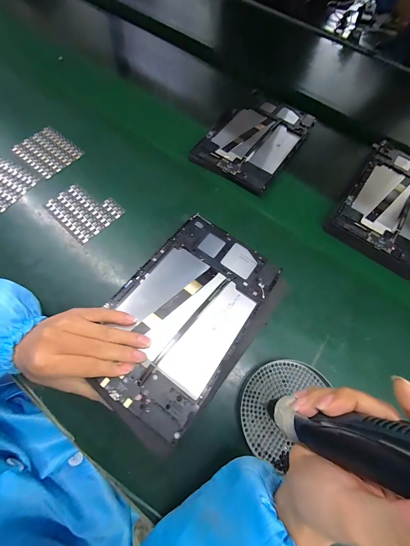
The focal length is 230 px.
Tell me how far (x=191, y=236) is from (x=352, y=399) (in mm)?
242

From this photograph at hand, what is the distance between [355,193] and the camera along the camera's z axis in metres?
0.38

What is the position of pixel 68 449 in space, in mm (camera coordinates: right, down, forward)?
(-182, 234, 305)

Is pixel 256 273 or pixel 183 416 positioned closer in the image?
pixel 183 416

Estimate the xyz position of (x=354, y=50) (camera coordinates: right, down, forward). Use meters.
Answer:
(0.436, -0.650, 0.672)

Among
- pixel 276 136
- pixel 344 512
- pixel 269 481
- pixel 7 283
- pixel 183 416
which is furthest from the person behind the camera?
pixel 276 136

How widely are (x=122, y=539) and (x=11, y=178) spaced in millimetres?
543

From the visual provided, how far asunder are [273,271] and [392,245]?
0.642 ft

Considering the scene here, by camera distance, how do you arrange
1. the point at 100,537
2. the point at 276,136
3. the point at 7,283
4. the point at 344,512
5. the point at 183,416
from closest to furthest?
the point at 344,512, the point at 183,416, the point at 7,283, the point at 100,537, the point at 276,136

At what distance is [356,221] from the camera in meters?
0.36

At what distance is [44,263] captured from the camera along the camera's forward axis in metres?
0.33

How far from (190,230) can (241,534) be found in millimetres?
296

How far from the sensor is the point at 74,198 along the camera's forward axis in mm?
361

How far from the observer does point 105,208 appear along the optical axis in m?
0.36

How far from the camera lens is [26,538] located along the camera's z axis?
0.799 ft

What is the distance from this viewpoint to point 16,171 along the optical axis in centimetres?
37.5

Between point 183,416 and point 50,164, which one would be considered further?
point 50,164

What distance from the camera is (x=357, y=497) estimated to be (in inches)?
4.84

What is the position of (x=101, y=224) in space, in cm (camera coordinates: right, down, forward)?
(-15.7, -7.3, 34.8)

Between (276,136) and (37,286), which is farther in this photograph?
(276,136)

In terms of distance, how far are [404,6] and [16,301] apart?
3.861 feet

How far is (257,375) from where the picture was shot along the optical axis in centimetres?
27.8

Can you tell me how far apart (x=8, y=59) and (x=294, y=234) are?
2.603ft
